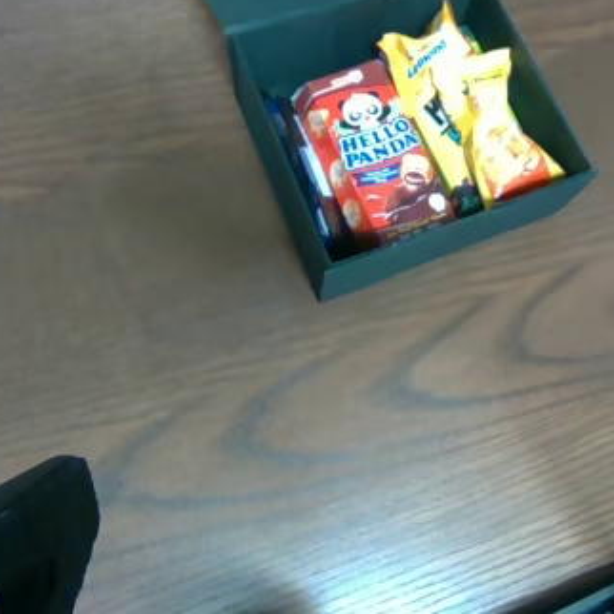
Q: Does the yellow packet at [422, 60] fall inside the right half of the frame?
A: yes
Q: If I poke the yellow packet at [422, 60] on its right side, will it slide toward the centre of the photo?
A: yes
